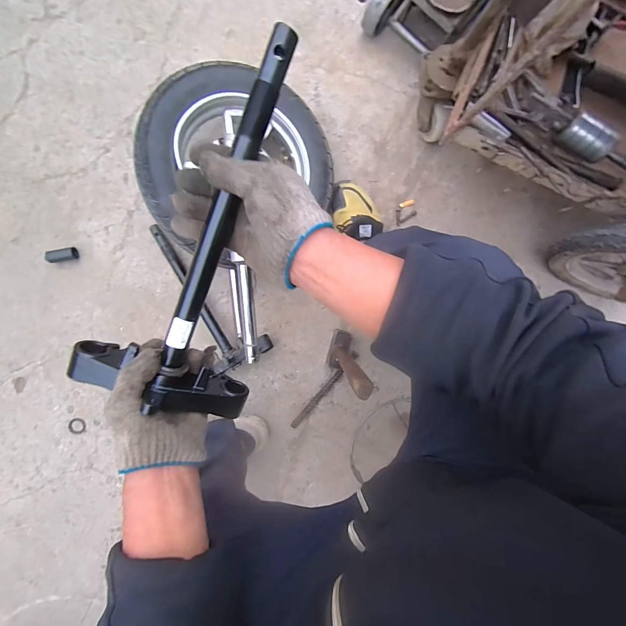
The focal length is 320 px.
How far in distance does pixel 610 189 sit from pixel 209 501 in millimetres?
860

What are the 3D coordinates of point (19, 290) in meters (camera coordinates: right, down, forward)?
(-0.675, -0.051, 0.742)

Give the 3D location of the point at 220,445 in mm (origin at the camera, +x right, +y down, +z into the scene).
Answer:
(-182, 260, 635)

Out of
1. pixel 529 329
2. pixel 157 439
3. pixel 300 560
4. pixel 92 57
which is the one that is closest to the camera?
pixel 529 329

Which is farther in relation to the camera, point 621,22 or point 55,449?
point 55,449

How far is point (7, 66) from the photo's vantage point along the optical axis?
0.72 metres

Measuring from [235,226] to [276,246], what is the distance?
0.07 meters

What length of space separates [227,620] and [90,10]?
3.760ft

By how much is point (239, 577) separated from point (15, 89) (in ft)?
3.42

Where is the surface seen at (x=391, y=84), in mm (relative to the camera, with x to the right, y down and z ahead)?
(189, -549, 776)

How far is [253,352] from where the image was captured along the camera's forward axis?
62.7 cm

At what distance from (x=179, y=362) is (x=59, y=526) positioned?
846mm

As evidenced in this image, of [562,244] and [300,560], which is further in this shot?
[562,244]

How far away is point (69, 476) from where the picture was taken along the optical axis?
80.2 cm

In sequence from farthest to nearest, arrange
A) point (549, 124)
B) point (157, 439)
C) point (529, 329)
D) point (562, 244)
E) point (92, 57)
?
point (92, 57)
point (562, 244)
point (549, 124)
point (157, 439)
point (529, 329)

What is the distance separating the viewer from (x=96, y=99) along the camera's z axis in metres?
0.73

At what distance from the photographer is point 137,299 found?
758 mm

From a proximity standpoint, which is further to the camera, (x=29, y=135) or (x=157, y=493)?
(x=29, y=135)

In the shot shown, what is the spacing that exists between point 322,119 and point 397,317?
2.268 feet

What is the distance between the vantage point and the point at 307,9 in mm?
753

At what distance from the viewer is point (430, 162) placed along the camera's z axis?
786 millimetres

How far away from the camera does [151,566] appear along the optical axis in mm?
291

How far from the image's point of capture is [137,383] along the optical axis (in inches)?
11.93
